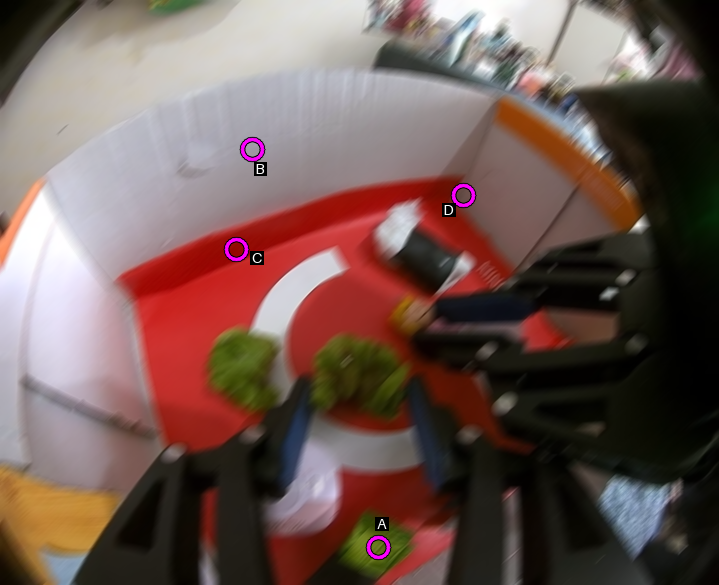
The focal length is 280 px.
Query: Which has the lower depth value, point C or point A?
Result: Point A.
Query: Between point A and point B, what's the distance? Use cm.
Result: 19.3 centimeters.
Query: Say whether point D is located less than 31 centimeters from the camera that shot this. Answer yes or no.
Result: Yes.
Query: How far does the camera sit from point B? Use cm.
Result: 11.2 centimeters.
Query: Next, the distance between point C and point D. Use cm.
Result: 18.7 centimeters.
